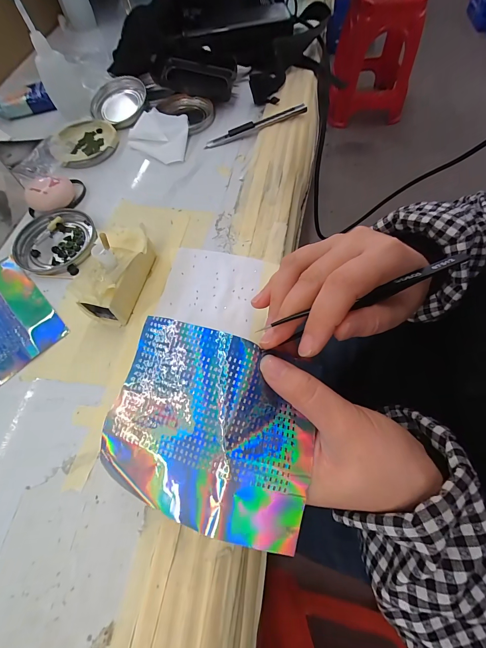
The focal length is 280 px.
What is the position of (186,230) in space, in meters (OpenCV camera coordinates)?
(-0.058, -0.096, 0.287)

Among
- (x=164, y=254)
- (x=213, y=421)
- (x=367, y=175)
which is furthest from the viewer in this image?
(x=367, y=175)

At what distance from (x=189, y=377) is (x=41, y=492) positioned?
0.458 ft

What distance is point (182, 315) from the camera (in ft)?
0.798

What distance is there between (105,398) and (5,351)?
102 millimetres

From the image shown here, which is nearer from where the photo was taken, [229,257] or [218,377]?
[218,377]

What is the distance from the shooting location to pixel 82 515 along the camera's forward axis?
0.185 m

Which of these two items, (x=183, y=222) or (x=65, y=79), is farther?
(x=65, y=79)

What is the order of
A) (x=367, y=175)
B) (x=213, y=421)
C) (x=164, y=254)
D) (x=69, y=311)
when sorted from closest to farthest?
(x=213, y=421)
(x=69, y=311)
(x=164, y=254)
(x=367, y=175)

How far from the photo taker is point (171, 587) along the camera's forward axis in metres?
0.160

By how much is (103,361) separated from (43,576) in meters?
0.138

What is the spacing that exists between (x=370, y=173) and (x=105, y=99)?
5.238ft

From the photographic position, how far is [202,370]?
6.35 inches

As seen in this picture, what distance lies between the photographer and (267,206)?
0.962ft

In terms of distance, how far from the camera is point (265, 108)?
35.9cm

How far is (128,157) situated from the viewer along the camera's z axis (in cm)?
34.6

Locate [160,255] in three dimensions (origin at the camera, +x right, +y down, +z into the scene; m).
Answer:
(-0.082, -0.068, 0.277)

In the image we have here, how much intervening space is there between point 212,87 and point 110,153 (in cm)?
16.1

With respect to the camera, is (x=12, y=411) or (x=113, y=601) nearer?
(x=113, y=601)

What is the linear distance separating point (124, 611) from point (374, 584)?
0.485 feet

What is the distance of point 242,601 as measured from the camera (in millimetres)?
162

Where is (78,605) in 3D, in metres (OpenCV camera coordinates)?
(-0.097, 0.166, 0.165)

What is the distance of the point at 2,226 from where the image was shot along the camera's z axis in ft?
0.974
